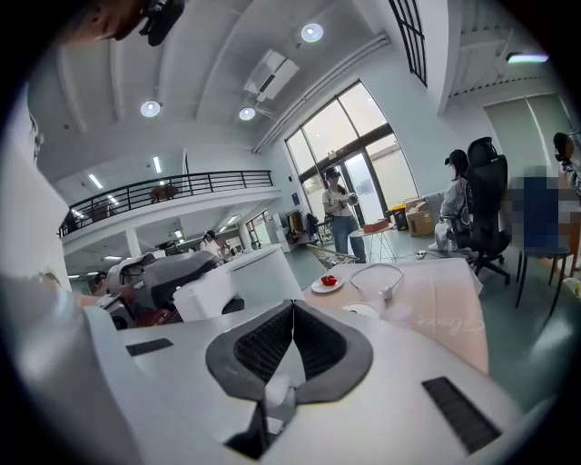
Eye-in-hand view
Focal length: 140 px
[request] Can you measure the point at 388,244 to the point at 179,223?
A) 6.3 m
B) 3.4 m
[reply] A
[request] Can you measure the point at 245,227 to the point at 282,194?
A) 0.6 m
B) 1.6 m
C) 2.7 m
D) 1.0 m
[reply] C
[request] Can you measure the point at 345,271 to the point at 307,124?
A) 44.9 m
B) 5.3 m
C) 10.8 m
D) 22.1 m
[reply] B
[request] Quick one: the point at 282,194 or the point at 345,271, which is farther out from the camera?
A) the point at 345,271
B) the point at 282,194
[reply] B
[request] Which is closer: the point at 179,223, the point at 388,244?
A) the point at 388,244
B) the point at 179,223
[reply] A
